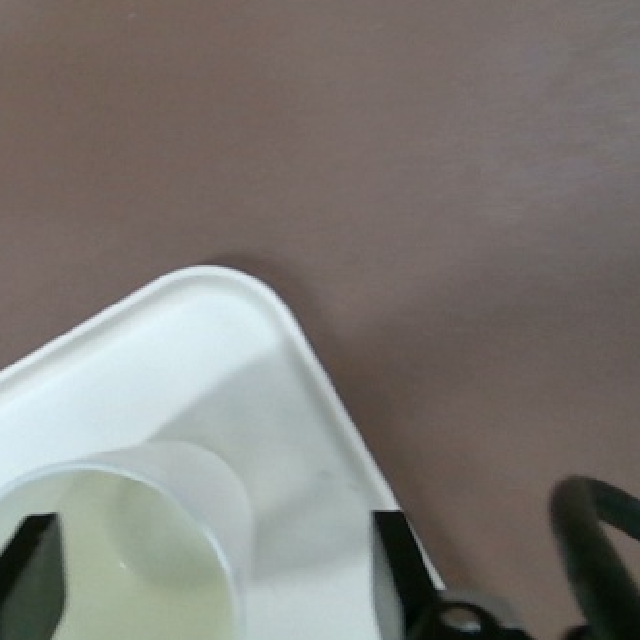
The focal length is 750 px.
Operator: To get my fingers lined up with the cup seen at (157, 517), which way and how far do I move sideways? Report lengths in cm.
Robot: left: 2.5 centimetres
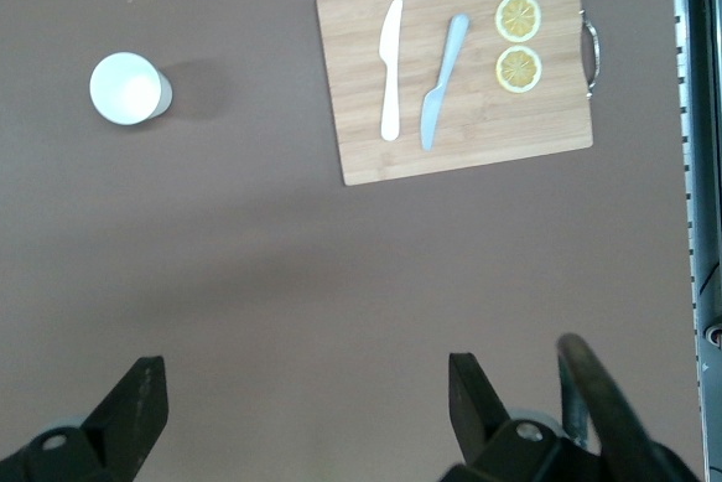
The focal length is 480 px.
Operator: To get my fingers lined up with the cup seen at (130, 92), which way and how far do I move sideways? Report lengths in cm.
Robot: left: 21.3 centimetres
